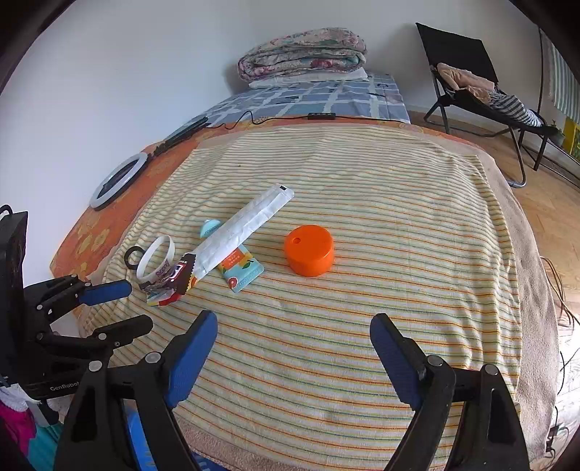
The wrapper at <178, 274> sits 186 millimeters from the camera.
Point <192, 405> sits 145 millimeters from the camera.
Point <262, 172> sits 320 millimeters from the camera.
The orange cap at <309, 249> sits 195 millimeters from the camera.
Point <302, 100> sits 692 millimeters from the camera.
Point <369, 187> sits 261 millimeters from the camera.
